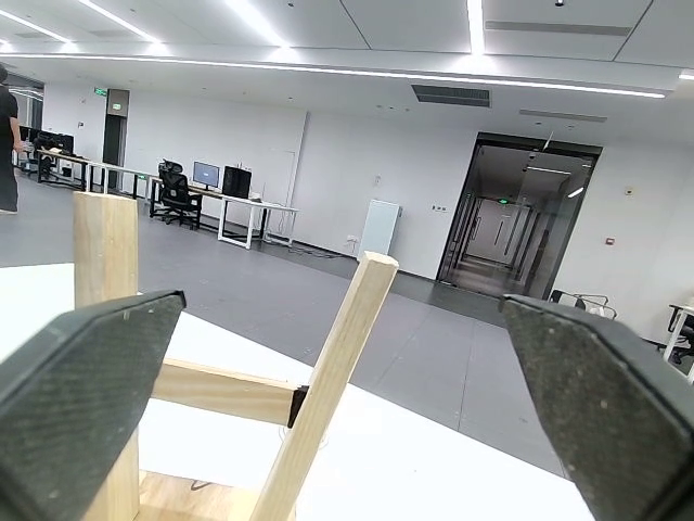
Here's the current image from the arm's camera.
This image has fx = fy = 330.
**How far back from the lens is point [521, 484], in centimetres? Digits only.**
36.1

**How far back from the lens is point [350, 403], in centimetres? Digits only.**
43.7

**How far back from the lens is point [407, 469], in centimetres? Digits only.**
34.7

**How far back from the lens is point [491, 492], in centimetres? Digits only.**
34.1

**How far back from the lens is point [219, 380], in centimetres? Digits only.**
20.1

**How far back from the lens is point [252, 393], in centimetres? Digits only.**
20.3

